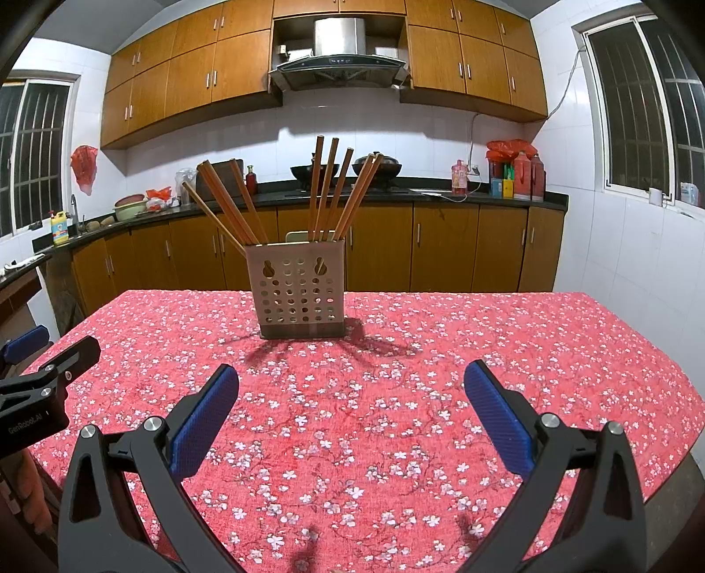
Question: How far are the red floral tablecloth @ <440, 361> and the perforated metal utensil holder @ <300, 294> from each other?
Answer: 21.0 centimetres

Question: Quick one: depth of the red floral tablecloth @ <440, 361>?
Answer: 33.6 centimetres

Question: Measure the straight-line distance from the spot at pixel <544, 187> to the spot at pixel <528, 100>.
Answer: 70.5 centimetres

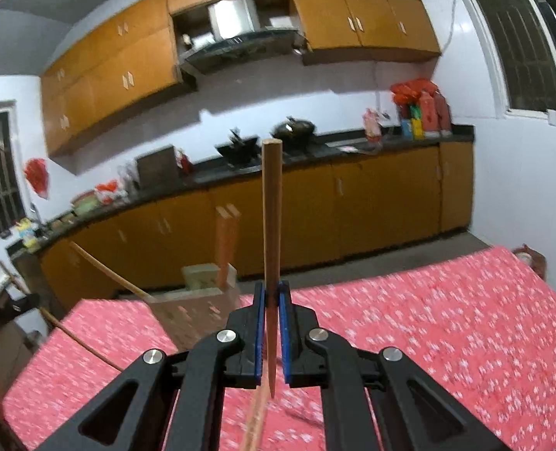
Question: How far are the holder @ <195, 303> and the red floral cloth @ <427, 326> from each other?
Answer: 35.7 centimetres

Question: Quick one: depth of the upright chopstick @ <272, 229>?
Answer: 9.9 centimetres

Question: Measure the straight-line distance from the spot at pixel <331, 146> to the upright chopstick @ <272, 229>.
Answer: 175.3 centimetres

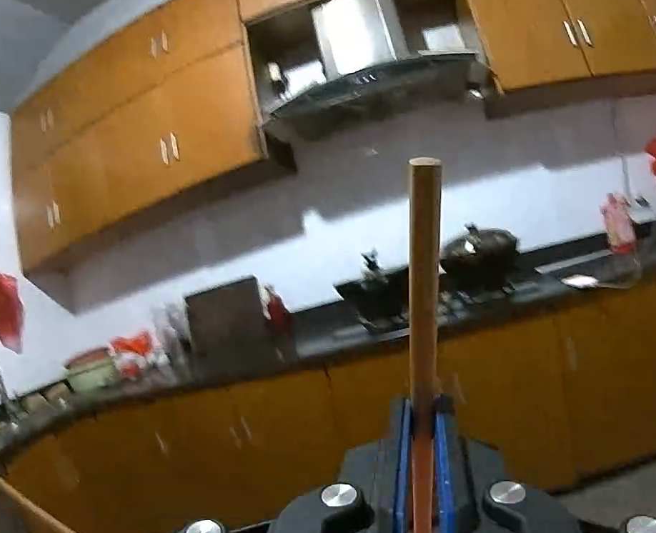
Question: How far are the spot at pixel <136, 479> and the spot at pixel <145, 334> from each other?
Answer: 80.6 centimetres

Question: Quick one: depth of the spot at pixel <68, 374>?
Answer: 208.2 centimetres

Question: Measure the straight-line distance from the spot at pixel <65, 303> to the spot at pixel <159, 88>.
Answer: 146.2 centimetres

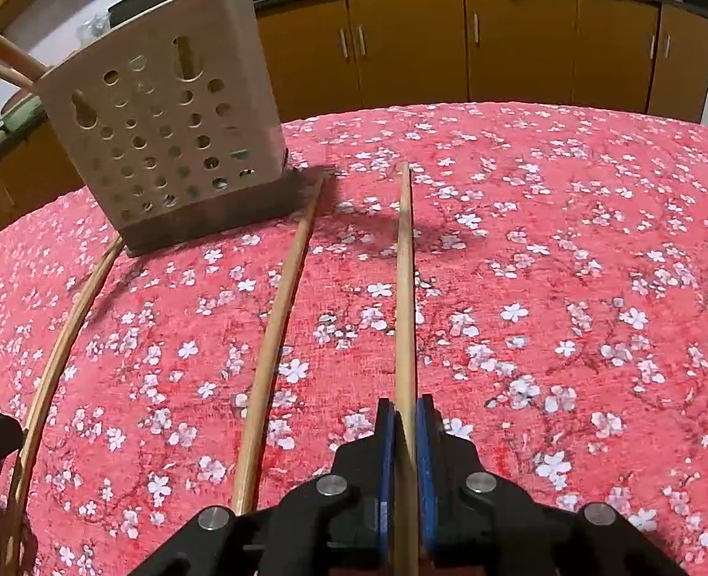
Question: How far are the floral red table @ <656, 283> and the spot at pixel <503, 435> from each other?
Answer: 11.3 centimetres

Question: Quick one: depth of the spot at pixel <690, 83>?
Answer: 98.9 centimetres

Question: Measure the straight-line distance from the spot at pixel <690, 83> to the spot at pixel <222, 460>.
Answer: 195.8 centimetres

